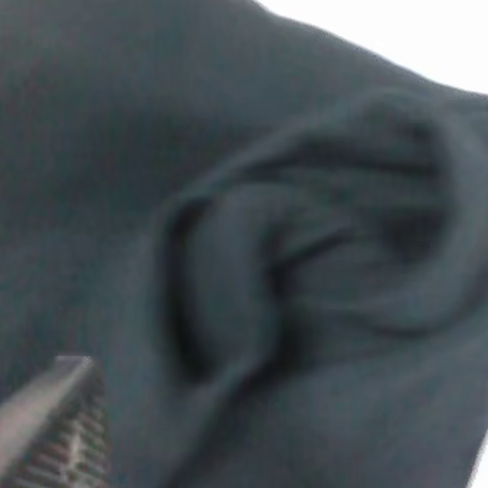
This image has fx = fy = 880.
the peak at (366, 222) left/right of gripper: right
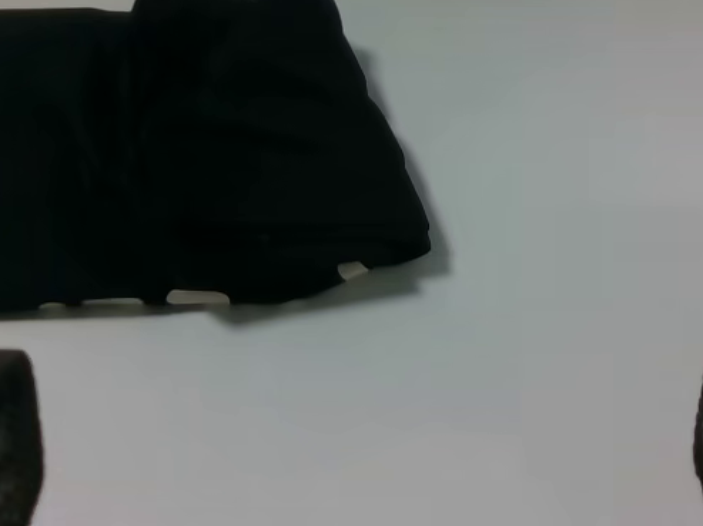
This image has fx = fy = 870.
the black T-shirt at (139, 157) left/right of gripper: left
